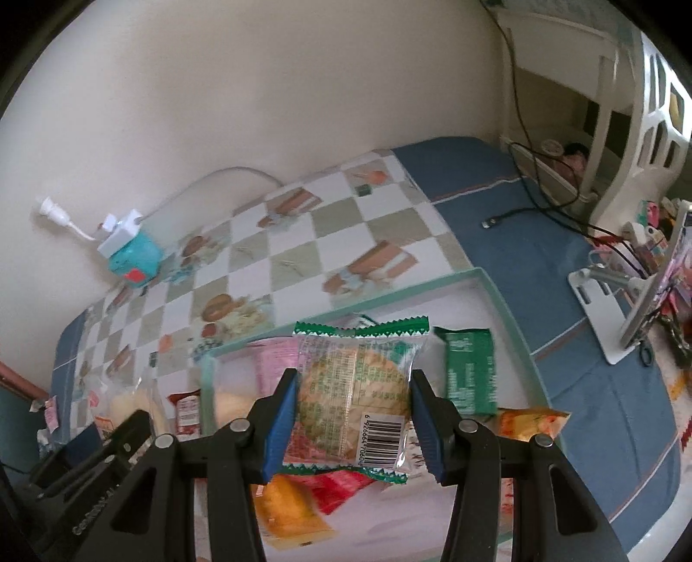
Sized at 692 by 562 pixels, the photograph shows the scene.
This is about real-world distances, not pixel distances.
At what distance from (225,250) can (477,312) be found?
1.159ft

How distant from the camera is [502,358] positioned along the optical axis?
0.20 metres

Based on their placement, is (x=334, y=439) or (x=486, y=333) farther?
(x=486, y=333)

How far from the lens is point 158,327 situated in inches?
12.87

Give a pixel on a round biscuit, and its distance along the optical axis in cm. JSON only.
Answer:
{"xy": [355, 385], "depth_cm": 10.7}

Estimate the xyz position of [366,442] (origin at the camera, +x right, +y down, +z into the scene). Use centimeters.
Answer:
(0.6, 5.6, 9.8)

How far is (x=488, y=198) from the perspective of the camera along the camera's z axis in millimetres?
302

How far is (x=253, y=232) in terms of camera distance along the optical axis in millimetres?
372

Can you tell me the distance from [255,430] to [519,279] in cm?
27.4

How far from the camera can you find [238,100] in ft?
0.90

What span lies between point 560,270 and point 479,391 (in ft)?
0.60

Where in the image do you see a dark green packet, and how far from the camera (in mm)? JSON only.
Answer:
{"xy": [469, 372], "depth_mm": 184}

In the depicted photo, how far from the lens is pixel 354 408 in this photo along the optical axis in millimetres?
103

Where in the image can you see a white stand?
[606,285]

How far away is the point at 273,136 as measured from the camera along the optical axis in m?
0.34

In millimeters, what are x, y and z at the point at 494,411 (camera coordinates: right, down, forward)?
(106, 79, 164)

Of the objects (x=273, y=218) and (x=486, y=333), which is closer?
(x=486, y=333)

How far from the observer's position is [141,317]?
0.35 m

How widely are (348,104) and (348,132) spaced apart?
0.05 metres

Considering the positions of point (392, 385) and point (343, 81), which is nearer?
point (392, 385)
